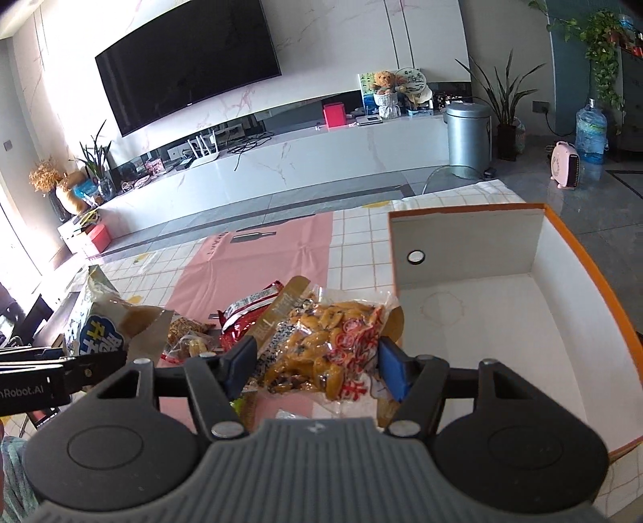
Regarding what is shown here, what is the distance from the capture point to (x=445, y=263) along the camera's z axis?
1.205 ft

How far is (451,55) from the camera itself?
4.569 ft

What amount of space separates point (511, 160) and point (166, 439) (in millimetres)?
2093

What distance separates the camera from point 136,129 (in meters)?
1.643

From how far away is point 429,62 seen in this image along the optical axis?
144.3cm

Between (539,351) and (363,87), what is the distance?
70.41 inches

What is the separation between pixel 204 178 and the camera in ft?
5.712

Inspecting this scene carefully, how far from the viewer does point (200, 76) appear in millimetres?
1453

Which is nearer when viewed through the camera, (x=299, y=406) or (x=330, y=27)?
(x=299, y=406)

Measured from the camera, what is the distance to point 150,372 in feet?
0.248

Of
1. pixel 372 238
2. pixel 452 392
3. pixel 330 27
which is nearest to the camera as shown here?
pixel 452 392

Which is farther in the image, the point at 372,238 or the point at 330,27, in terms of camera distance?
the point at 330,27

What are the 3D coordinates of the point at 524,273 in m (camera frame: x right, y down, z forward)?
(0.293, 0.003, 0.355)

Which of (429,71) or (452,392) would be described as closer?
(452,392)

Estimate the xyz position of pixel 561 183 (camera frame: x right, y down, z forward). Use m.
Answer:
(1.337, -0.482, 1.201)

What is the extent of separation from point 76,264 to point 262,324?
2.732 m

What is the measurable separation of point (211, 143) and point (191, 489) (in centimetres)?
207.5

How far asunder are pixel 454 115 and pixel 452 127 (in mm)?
75

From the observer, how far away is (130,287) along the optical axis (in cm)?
57.4

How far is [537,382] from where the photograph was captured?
241mm

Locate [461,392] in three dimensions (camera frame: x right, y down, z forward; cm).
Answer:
(4.5, 3.8, 8.1)

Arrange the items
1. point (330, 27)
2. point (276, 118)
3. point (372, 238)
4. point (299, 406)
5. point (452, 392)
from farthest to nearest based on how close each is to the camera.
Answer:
point (276, 118), point (330, 27), point (372, 238), point (299, 406), point (452, 392)

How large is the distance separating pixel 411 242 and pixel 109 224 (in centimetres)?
241.2
